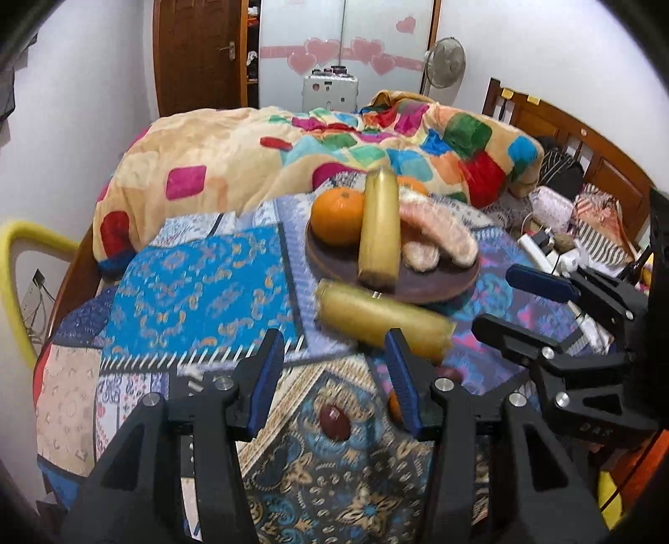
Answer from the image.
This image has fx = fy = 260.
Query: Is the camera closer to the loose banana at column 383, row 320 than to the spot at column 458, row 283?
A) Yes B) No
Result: A)
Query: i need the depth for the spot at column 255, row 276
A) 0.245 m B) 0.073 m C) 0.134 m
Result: A)
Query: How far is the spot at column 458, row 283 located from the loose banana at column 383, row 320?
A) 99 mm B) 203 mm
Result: A)
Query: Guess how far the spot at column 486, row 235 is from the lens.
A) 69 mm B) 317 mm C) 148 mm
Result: B)
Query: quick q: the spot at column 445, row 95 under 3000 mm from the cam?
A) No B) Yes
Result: B)
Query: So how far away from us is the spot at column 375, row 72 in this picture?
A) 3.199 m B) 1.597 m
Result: B)
